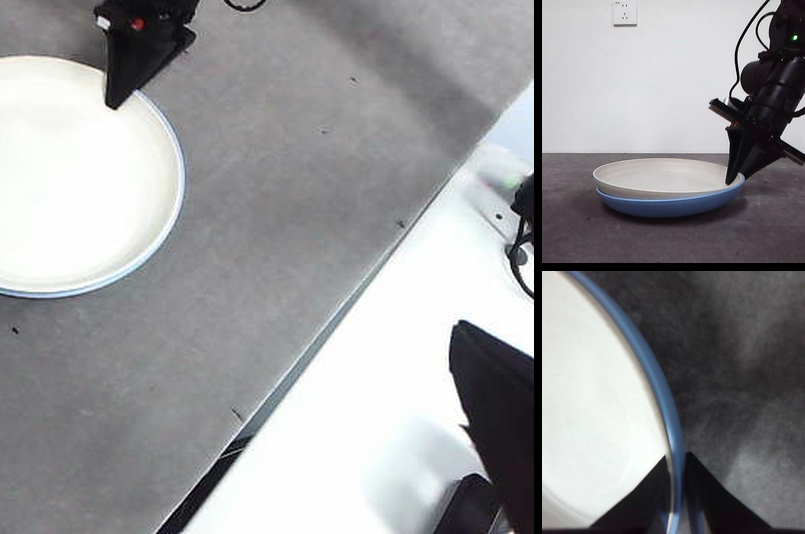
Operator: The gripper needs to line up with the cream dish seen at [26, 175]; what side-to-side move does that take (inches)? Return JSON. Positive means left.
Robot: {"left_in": 5.5}
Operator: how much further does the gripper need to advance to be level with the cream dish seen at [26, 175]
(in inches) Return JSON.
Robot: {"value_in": 14.9}
